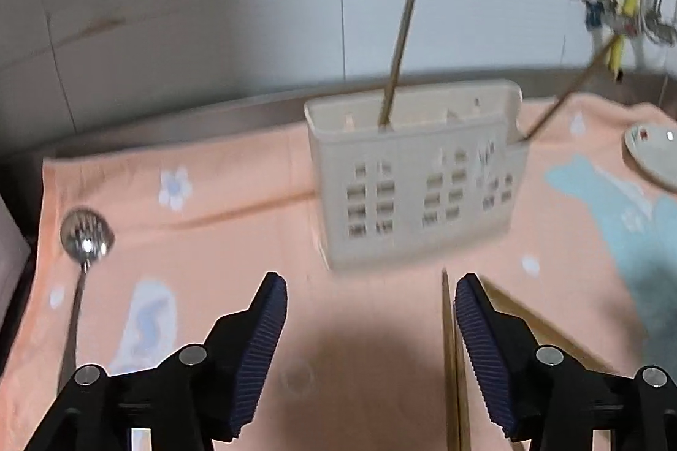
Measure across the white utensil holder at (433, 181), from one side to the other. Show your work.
Physical size ≈ 14.4 cm
Edge pixels: (411, 87), (433, 250)
Size in the image = sqrt((433 - 411)^2 + (250 - 87)^2) = 164 px
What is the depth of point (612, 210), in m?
0.40
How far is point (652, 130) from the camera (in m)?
0.52
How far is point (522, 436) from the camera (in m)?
0.06
